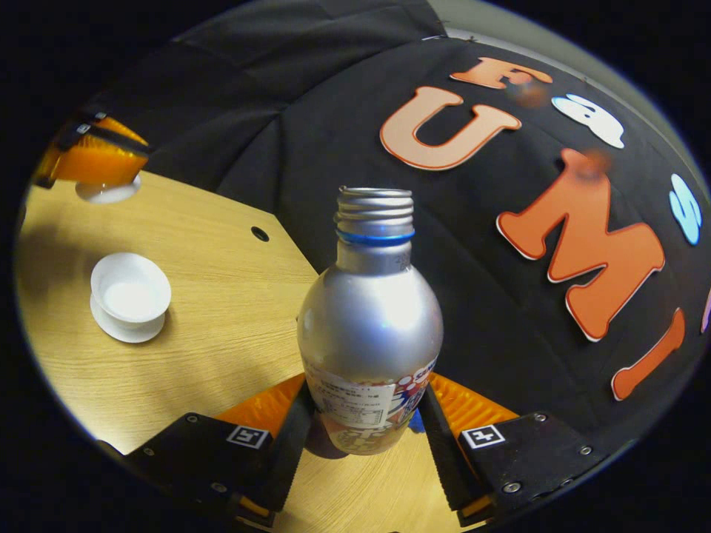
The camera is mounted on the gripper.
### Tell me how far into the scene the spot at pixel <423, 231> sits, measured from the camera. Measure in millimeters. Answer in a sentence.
The distance from the camera to the spot at pixel <423, 231> is 397 millimeters.

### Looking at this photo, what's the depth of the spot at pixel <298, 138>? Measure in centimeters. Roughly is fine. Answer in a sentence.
The camera sees the spot at pixel <298, 138> at a depth of 52 centimeters.

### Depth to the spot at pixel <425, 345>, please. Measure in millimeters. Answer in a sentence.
The spot at pixel <425, 345> is at a depth of 74 millimeters.

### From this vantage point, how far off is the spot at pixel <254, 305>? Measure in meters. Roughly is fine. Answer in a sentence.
The estimated depth of the spot at pixel <254, 305> from the camera is 0.29 meters.

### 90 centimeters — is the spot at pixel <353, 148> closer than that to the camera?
yes

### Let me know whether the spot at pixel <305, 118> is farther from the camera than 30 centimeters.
yes

